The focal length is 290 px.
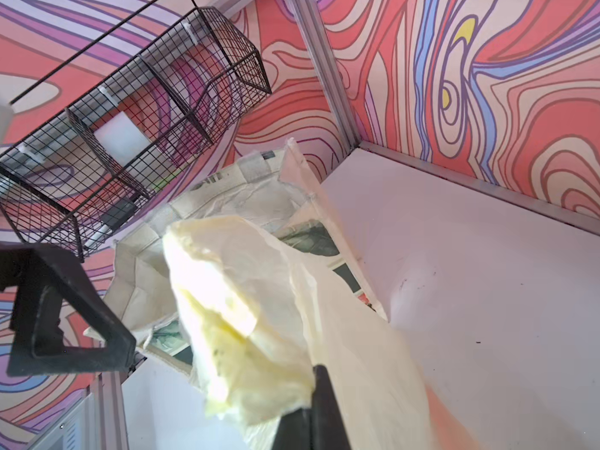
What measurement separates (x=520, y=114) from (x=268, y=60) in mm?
448

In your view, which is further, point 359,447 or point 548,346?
point 548,346

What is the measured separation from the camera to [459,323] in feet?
1.257

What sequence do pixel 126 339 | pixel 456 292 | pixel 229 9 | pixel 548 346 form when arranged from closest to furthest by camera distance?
pixel 126 339 < pixel 548 346 < pixel 456 292 < pixel 229 9

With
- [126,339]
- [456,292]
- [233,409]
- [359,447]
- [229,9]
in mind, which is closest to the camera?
[233,409]

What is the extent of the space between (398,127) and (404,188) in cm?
13.3

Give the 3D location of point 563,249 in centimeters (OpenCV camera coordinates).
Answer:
(36.0, 3.1, 37.8)

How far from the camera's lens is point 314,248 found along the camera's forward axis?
325 millimetres

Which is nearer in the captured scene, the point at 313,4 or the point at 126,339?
the point at 126,339

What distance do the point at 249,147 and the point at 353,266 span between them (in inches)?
15.18

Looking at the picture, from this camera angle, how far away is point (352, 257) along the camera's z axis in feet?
1.120

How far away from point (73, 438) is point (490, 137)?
0.899 metres

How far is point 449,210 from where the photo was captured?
49.2 centimetres

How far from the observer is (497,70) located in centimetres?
37.7

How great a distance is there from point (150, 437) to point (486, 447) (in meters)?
0.499

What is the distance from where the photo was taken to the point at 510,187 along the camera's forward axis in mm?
478

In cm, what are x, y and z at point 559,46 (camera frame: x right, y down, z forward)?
(29.5, -19.0, 31.0)

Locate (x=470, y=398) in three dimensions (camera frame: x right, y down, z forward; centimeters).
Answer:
(20.0, 19.0, 33.4)

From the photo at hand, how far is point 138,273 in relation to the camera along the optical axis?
1.287ft

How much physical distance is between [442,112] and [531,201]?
0.656 ft

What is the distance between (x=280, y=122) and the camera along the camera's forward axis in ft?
2.101

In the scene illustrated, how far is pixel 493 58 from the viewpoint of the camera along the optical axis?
0.373 metres

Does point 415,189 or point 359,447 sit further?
point 415,189
